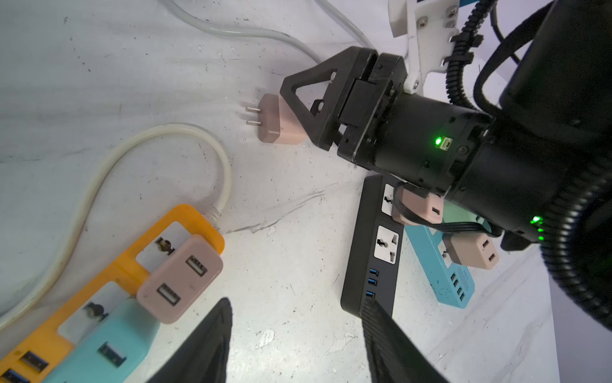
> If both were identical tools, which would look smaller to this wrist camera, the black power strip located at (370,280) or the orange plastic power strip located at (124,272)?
the black power strip
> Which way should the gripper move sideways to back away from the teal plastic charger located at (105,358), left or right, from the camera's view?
right
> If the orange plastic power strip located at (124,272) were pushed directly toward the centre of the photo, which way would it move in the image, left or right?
right
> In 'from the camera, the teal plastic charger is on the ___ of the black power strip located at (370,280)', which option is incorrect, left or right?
right
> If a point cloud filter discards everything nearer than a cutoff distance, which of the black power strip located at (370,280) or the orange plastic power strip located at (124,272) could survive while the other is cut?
the black power strip
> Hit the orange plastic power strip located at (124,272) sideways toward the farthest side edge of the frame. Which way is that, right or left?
right
